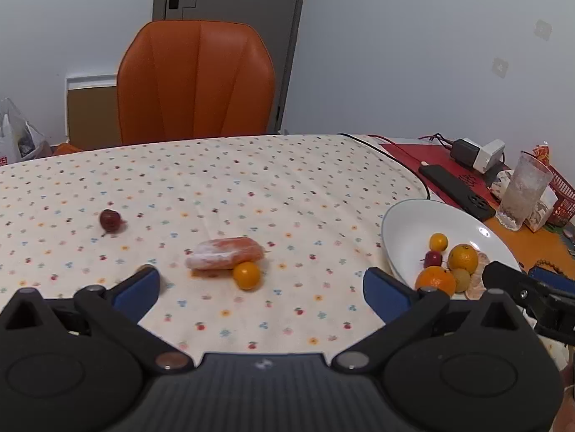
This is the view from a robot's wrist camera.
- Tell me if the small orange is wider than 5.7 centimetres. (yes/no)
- No
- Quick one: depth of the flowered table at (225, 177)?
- Approximately 41.8 centimetres
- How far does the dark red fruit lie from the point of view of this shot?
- Approximately 29.8 centimetres
